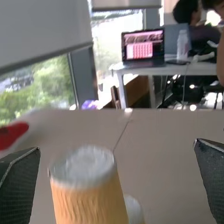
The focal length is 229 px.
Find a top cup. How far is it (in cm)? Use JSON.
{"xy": [91, 216], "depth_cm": 16.8}
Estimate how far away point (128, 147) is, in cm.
52.1
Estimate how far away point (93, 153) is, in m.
0.188
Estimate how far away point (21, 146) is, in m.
0.619
